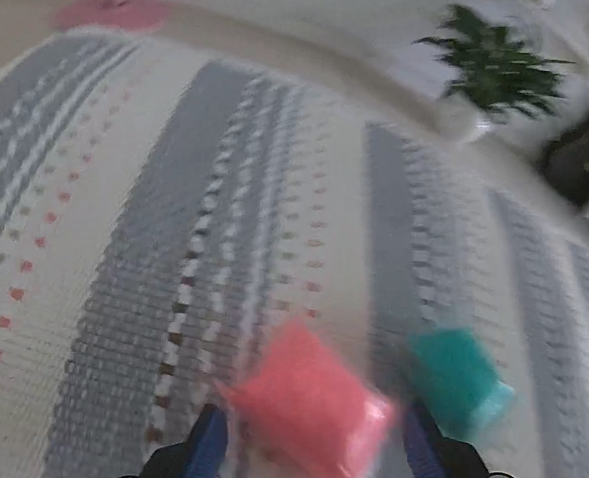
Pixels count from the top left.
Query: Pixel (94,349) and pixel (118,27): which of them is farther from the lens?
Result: Pixel (118,27)
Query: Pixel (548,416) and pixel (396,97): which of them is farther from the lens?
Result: Pixel (396,97)
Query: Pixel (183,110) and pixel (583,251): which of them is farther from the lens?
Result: Pixel (583,251)
